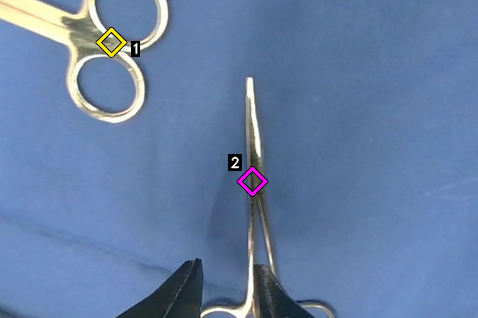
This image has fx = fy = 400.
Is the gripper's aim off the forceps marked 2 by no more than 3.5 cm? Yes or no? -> Yes
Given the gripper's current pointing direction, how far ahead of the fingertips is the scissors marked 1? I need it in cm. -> 5.3
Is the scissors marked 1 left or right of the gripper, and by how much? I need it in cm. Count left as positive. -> +3.9
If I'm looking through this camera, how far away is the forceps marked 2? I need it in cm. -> 15.8
